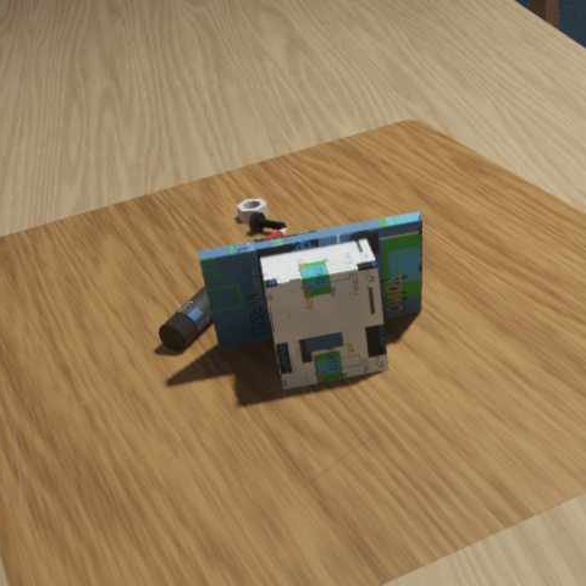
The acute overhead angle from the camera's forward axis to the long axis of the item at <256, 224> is 52°.
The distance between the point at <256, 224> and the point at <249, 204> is 34 mm.
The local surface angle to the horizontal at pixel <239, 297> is 73°.
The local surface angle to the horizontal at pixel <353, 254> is 0°.
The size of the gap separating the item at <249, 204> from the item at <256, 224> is 6 mm.
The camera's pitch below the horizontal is 30°.
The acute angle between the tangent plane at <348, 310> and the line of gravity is 0°.
